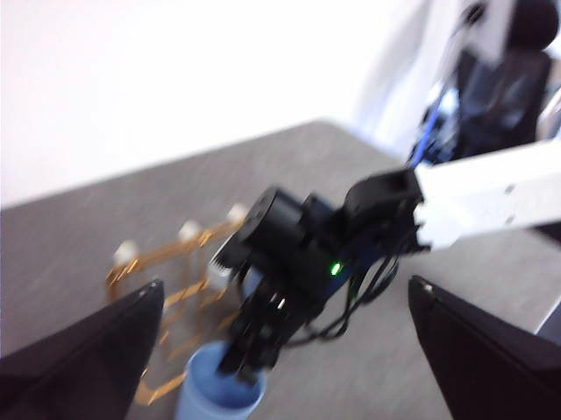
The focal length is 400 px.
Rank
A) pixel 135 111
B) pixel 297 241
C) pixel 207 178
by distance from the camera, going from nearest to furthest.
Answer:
pixel 297 241 < pixel 135 111 < pixel 207 178

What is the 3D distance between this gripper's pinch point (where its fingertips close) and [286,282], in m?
0.249

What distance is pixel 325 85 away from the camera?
117.1cm

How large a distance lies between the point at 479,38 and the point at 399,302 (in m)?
0.982

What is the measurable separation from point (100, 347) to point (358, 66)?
125.8cm

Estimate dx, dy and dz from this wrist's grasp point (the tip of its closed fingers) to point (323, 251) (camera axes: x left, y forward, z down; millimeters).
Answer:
(-34, 229, 10)

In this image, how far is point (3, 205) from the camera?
742 millimetres

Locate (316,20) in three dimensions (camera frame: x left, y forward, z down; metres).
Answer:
(-0.075, 1.014, -0.483)

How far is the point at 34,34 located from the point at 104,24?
0.370ft

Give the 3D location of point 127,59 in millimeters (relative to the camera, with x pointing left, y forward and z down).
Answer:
(299, 750, -285)

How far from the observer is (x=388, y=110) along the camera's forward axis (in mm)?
1494

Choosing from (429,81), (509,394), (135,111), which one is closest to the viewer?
(509,394)

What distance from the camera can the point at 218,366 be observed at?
0.447 meters

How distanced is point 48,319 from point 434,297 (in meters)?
0.610

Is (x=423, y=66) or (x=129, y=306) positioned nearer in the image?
(x=129, y=306)

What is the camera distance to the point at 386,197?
337 mm

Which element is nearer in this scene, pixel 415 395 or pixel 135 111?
pixel 415 395

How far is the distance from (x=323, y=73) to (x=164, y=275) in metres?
0.755

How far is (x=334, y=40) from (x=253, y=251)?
0.896 m

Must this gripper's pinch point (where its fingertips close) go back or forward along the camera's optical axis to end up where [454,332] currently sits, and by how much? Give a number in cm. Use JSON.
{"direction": "back", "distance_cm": 2.9}

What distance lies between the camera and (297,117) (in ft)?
3.831

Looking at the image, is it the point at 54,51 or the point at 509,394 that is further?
the point at 54,51

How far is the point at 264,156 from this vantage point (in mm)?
1005

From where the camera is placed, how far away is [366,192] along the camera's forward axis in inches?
13.71

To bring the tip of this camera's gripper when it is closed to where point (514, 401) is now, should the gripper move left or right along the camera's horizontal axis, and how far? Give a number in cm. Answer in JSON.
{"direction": "right", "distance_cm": 4.7}

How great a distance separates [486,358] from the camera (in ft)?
0.299

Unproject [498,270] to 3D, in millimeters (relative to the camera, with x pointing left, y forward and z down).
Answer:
(-411, 778, 117)
